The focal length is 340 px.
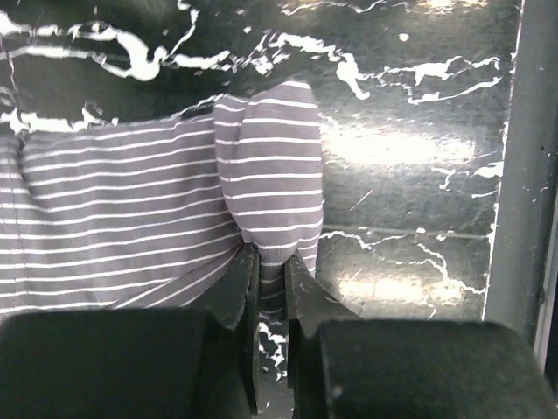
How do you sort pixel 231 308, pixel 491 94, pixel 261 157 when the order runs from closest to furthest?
pixel 231 308 → pixel 261 157 → pixel 491 94

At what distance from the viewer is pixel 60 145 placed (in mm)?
175

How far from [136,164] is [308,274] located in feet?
0.38

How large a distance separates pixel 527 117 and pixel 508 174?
1.11 inches

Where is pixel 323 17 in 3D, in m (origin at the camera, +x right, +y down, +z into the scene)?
(0.021, -0.091, 0.160)

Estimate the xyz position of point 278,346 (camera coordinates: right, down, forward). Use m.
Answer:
(0.000, 0.073, 0.179)

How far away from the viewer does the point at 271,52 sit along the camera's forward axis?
0.535ft

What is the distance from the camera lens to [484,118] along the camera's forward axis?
163 millimetres

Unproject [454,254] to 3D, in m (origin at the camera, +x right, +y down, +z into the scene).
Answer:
(0.088, 0.023, 0.170)

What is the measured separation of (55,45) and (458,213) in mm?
215

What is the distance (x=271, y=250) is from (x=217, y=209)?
2.03 inches

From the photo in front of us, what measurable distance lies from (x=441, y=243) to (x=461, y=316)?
0.132 feet

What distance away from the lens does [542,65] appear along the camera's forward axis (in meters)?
0.16

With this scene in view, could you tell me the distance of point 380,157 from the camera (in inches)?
6.55

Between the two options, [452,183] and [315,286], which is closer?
[315,286]

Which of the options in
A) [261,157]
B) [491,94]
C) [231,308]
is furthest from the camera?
[491,94]

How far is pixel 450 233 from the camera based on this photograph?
0.17 m

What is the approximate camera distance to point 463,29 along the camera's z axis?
0.520 ft

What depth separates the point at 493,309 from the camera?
0.569 ft

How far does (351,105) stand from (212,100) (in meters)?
0.07

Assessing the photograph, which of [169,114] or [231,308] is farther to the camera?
[169,114]

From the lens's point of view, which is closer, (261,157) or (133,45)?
(261,157)

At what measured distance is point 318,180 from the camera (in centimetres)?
13.6
